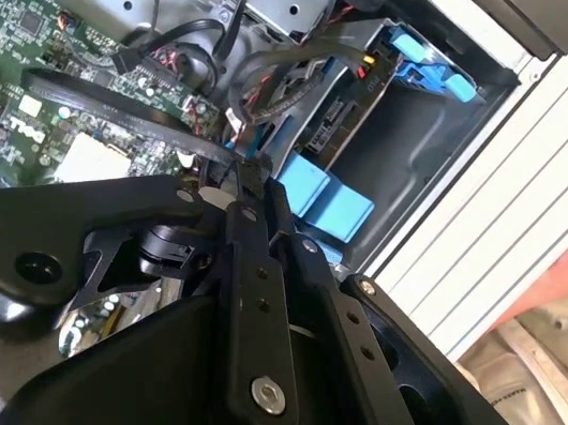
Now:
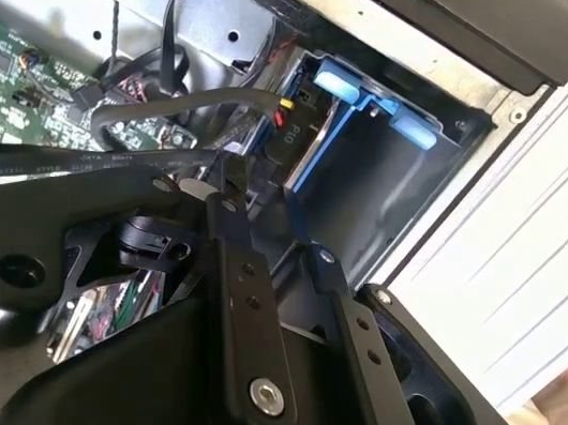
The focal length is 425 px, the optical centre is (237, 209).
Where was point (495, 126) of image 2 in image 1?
[519, 84]
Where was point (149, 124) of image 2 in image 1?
[174, 93]
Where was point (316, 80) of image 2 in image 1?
[395, 42]
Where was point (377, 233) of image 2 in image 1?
[410, 176]
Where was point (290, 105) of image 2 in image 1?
[372, 61]
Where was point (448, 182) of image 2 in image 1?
[482, 126]
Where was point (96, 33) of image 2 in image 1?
[127, 3]
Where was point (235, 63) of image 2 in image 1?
[291, 34]
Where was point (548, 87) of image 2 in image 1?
[556, 55]
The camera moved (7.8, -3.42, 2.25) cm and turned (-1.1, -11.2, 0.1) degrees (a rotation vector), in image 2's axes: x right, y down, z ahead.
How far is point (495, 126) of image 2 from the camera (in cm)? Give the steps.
Match in image 1: (519, 84)
Lens distortion: small
Corrected for the turn = (519, 84) rotated by (1.1, 11.2, -0.1) degrees = (661, 52)
Disparity in x = 661 - 495 = 166 px
Pixels from centre = 661 - 237 = 424 px
Depth = (focal length * move right - pixels from centre * move ahead) / disparity = (425 * 7.8 - 424 * 2.25) / 166 = (3315 - 954) / 166 = 2361 / 166 = 14.2 cm
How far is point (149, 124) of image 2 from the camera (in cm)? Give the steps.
Match in image 1: (174, 93)
Lens distortion: small
Corrected for the turn = (174, 93) rotated by (1.1, 11.2, -0.1) degrees = (257, 85)
Disparity in x = 257 - 149 = 108 px
Pixels from centre = 257 - 237 = 20 px
Depth = (focal length * move right - pixels from centre * move ahead) / disparity = (425 * 7.8 - 20 * 2.25) / 108 = (3315 - 45) / 108 = 3270 / 108 = 30.3 cm
